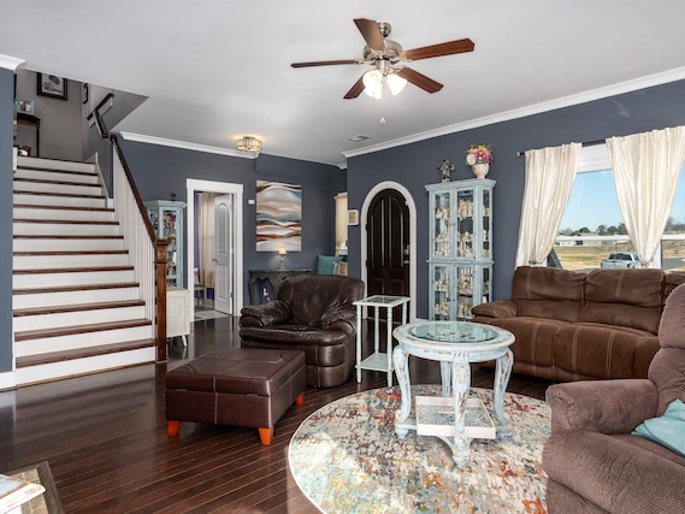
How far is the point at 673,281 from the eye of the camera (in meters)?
3.39

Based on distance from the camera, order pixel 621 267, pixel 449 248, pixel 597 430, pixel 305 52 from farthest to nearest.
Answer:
pixel 449 248, pixel 621 267, pixel 305 52, pixel 597 430

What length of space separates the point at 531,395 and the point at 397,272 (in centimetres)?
316

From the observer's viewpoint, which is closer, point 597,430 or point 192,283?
point 597,430

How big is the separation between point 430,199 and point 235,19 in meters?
3.32

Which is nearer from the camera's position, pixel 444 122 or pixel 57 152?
pixel 444 122

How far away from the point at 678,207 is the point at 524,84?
1.84 metres

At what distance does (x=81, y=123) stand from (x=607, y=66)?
29.0ft

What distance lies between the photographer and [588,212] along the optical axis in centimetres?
448

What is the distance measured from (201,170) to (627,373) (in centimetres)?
618

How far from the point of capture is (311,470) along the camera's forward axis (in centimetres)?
233

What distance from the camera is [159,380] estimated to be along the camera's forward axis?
3.95 meters

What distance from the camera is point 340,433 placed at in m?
2.76

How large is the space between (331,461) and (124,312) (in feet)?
11.1

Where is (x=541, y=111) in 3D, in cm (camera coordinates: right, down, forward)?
(223, -163, 465)

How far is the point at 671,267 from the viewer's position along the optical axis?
153 inches

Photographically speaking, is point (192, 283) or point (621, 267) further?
point (192, 283)

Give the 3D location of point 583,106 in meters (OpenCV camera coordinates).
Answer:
(2.53, -1.58, 4.34)

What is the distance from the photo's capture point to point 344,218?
839 cm

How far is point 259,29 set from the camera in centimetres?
300

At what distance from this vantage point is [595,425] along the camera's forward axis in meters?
1.69

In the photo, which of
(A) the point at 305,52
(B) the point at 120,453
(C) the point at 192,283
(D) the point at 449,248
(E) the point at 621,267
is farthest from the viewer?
(C) the point at 192,283

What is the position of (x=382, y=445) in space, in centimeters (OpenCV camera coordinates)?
(25, 116, 258)
